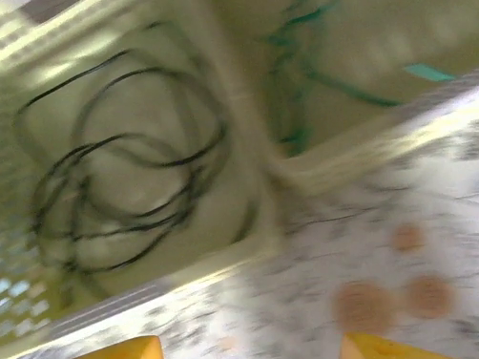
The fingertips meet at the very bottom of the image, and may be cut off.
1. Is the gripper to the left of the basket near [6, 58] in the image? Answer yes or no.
No.
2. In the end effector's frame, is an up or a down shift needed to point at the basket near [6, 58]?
Up.
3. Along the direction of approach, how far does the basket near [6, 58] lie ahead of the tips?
~310 mm.
